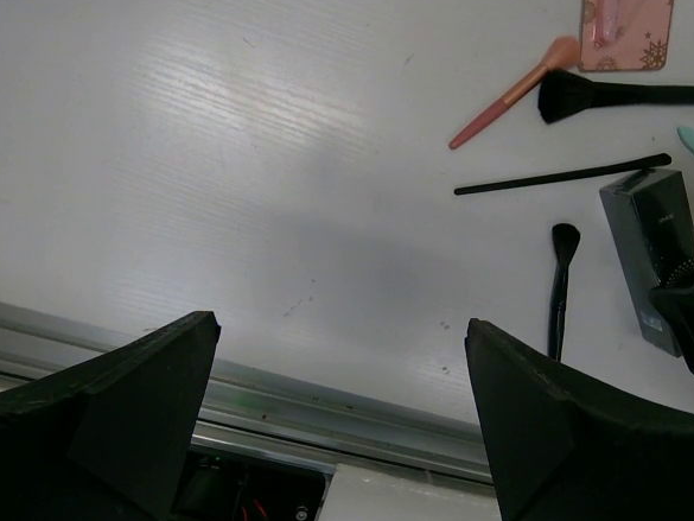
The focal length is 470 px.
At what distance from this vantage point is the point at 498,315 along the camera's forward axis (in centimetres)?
39.6

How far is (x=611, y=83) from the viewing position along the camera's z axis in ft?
1.160

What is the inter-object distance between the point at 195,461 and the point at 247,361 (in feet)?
0.328

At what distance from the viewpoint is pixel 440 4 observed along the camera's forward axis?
1.112 ft

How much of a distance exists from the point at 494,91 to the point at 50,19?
12.69 inches

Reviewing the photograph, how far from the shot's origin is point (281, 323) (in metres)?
0.389

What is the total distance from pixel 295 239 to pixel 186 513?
0.731 ft

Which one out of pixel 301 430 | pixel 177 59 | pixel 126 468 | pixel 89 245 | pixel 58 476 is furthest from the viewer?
pixel 301 430

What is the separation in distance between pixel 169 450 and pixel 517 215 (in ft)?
1.084

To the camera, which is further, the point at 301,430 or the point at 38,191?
the point at 301,430

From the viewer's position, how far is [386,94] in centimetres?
35.2

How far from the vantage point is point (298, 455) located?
0.418 metres

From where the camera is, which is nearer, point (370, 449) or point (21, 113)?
point (21, 113)

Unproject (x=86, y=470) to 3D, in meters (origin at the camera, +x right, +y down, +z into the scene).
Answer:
(-0.046, 0.037, 0.080)

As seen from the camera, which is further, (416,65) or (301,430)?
(301,430)

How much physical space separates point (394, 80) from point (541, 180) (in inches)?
5.56

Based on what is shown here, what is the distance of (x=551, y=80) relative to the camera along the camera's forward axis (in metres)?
0.349

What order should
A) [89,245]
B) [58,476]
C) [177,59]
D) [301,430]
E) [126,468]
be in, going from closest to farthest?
[58,476] → [126,468] → [177,59] → [89,245] → [301,430]

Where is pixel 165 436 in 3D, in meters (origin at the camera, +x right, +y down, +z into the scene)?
(-0.045, 0.043, 0.114)

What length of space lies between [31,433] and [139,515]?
4.5 cm

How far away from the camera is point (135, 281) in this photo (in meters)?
0.376

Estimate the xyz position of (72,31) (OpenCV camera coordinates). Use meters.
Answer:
(-0.193, -0.161, 0.334)

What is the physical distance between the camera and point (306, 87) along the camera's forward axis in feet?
1.143
